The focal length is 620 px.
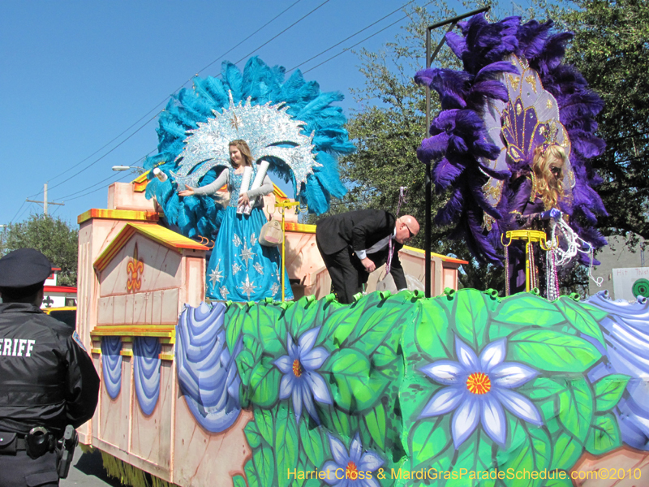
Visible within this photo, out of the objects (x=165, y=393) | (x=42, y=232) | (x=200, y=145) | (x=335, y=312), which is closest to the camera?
(x=335, y=312)

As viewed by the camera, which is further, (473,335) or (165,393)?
(165,393)

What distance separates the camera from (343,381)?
3.57 m

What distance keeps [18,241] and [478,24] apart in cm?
3883

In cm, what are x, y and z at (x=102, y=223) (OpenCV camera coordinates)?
(-276, -25, 775)

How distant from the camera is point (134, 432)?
6.37 metres

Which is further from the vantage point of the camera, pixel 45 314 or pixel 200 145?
pixel 200 145

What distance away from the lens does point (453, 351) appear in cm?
321

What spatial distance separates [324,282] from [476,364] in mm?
4840

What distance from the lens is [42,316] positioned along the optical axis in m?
3.15

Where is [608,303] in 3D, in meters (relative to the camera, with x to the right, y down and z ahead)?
(1.74, 0.37, 3.83)

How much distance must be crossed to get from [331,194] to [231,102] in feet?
5.08

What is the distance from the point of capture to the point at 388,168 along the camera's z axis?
15531 millimetres

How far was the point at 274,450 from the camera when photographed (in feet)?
13.9

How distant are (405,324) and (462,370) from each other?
1.21 ft

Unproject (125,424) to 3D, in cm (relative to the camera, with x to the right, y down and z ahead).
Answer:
(-211, 191, 661)

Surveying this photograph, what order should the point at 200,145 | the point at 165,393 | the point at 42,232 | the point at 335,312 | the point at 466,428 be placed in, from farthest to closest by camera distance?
the point at 42,232 → the point at 200,145 → the point at 165,393 → the point at 335,312 → the point at 466,428

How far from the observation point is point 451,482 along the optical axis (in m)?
3.05

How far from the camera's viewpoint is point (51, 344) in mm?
3020

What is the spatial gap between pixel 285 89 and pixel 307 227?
6.35 ft

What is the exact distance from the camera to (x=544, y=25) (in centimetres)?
562

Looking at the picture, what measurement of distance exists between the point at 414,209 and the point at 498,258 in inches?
390

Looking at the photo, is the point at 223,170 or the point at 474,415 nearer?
the point at 474,415
